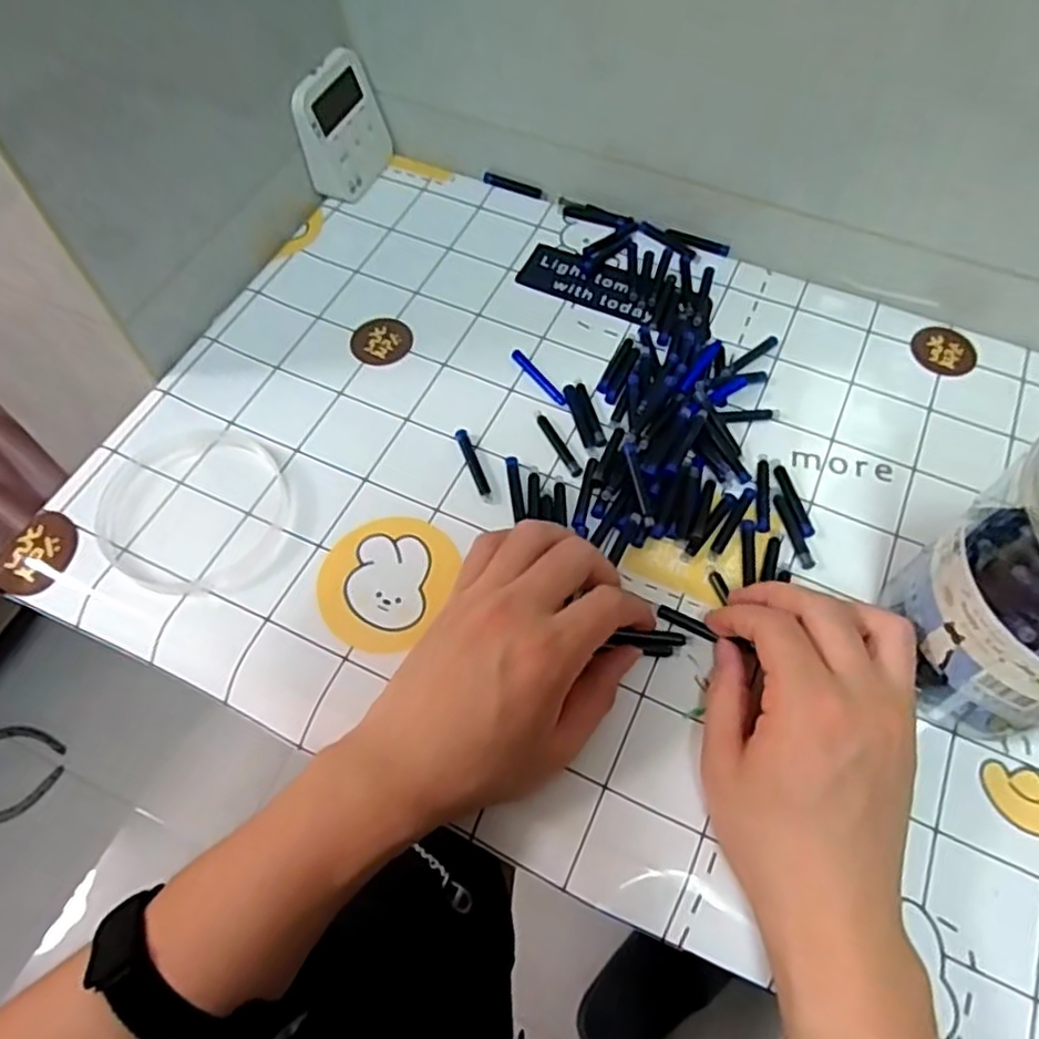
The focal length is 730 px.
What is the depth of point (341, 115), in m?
0.524
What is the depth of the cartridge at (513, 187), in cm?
55.4
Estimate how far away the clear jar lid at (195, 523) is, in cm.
41.5
